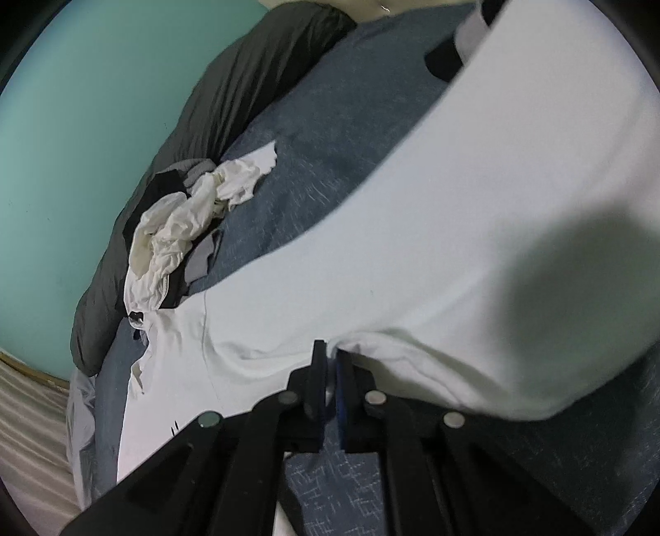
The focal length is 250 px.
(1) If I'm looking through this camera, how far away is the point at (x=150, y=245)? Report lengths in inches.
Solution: Depth: 14.6in.
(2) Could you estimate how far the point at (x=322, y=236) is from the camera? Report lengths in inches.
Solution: Approximately 6.5in.
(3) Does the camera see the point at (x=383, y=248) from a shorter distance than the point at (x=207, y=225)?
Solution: yep
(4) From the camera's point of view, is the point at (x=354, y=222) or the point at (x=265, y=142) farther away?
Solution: The point at (x=265, y=142) is more distant.
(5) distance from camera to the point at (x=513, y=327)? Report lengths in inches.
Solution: Looks like 3.0in.
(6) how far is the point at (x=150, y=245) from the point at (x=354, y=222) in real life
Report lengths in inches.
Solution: Roughly 16.0in in a straight line.
